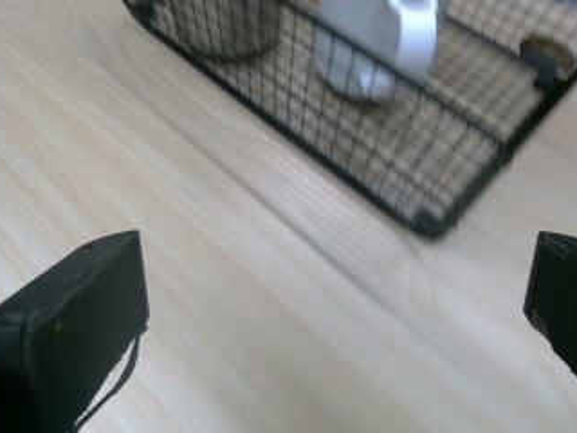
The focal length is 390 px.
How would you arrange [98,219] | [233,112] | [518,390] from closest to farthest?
[518,390], [98,219], [233,112]

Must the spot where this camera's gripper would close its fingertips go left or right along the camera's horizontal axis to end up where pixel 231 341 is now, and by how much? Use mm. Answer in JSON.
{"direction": "left", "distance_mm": 43}

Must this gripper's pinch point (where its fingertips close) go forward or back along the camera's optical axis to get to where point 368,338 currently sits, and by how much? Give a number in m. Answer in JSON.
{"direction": "forward", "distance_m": 0.106}

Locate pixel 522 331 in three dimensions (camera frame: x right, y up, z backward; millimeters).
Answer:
(136, -67, -222)

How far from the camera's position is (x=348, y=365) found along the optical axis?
0.212 m

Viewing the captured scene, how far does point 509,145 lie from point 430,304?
0.344 feet

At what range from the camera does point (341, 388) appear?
0.674 feet

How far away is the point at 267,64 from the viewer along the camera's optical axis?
1.041 feet

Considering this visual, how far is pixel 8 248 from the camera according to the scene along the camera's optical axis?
0.786 feet

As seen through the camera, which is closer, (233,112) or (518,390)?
(518,390)

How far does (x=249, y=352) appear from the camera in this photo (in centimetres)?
21.4

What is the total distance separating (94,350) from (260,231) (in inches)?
7.16

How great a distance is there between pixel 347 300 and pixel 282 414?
7.0 centimetres

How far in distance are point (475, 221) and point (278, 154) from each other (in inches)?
5.54

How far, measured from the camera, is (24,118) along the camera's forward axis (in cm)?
28.8

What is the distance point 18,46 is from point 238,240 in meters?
0.258

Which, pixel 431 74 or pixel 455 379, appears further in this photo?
pixel 431 74

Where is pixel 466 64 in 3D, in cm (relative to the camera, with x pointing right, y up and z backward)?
(15.1, 13.0, -32.8)

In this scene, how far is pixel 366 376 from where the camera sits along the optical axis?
0.686 ft

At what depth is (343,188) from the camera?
0.870 ft

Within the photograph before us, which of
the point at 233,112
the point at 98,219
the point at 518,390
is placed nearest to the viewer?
the point at 518,390

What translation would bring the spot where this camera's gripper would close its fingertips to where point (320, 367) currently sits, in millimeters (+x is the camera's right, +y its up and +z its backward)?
(5, -75, -99)

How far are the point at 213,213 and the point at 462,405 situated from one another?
180 millimetres

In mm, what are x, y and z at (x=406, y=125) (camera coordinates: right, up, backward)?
(89, 68, -291)

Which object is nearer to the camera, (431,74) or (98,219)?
(98,219)

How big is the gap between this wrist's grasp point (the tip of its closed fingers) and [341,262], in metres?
0.131

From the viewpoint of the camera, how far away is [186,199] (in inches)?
10.19
